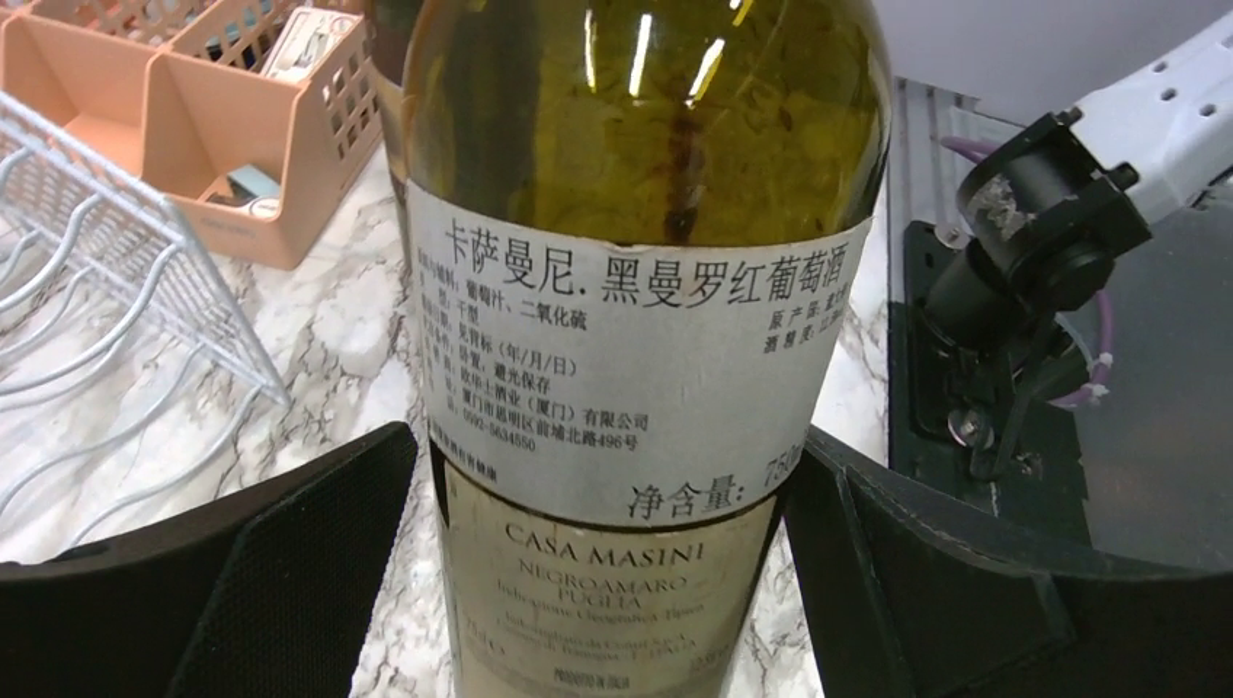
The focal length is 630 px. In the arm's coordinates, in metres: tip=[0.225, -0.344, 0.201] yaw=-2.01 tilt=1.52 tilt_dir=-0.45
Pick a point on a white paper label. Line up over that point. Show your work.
White paper label: pixel (625, 365)
Where the gripper would land: (551, 631)
Offset right in the picture ~ -0.002 m
Offset up in the picture ~ -0.027 m, ignoring height (the point only appears above the landing spot because of the viewpoint)
Picture right, in the arm's axes = (cos(yaw), sin(yaw)) = (cos(-2.01), sin(-2.01)) = (-0.425, -0.905)
Picture up, in the arm's axes = (-sin(yaw), cos(yaw)) = (0.905, -0.425)
Move = offset right * picture right + offset up * picture up = -0.002 * (-0.425, -0.905) + (-0.027) * (0.905, -0.425) = (-0.024, 0.013) m
Target = tip + move = (0.225, -0.344) + (-0.024, 0.013) = (0.201, -0.331) m
Length of the move = sqrt((-0.024)**2 + 0.013**2) = 0.027 m
Lined up to begin with (within 0.02 m)? 0.027 >= 0.02, so no
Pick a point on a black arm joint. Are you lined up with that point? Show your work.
Black arm joint: pixel (1033, 240)
Where the gripper would land: (551, 631)
Offset right in the picture ~ 0.237 m
Offset up in the picture ~ 0.170 m
Picture right, in the arm's axes = (cos(yaw), sin(yaw)) = (cos(-2.01), sin(-2.01)) = (-0.425, -0.905)
Picture up, in the arm's axes = (-sin(yaw), cos(yaw)) = (0.905, -0.425)
Move = offset right * picture right + offset up * picture up = 0.237 * (-0.425, -0.905) + 0.170 * (0.905, -0.425) = (0.053, -0.287) m
Target = tip + move = (0.225, -0.344) + (0.053, -0.287) = (0.278, -0.631) m
Length of the move = sqrt(0.053**2 + (-0.287)**2) = 0.292 m
Lined up (within 0.02 m)? 0.292 >= 0.02, so no
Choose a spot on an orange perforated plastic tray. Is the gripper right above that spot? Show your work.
Orange perforated plastic tray: pixel (220, 160)
Where the gripper would land: (551, 631)
Offset right in the picture ~ -0.232 m
Offset up in the picture ~ 0.275 m
Picture right, in the arm's axes = (cos(yaw), sin(yaw)) = (cos(-2.01), sin(-2.01)) = (-0.425, -0.905)
Picture up, in the arm's axes = (-sin(yaw), cos(yaw)) = (0.905, -0.425)
Move = offset right * picture right + offset up * picture up = -0.232 * (-0.425, -0.905) + 0.275 * (0.905, -0.425) = (0.347, 0.093) m
Target = tip + move = (0.225, -0.344) + (0.347, 0.093) = (0.572, -0.251) m
Length of the move = sqrt(0.347**2 + 0.093**2) = 0.359 m
Lined up (within 0.02 m)? 0.359 >= 0.02, so no
